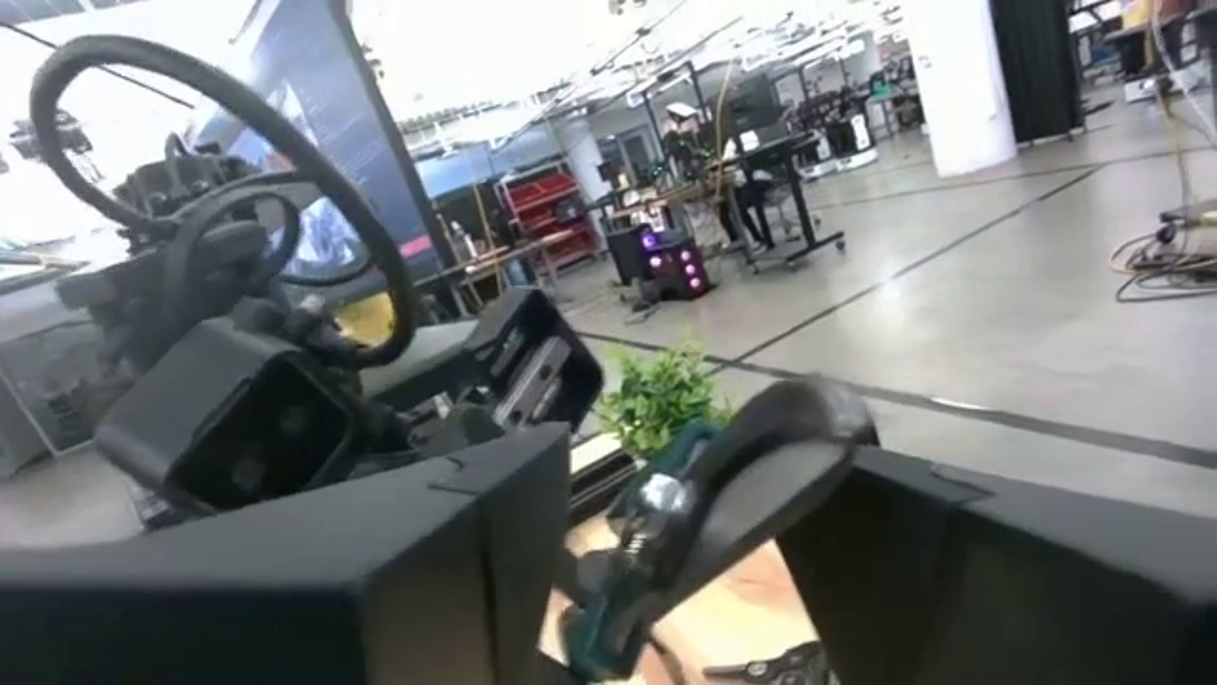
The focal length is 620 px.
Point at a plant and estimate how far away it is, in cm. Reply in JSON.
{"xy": [666, 396], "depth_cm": 50.0}
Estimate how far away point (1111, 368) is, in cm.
202.9
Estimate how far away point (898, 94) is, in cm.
541.2
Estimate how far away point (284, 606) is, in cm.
3.8
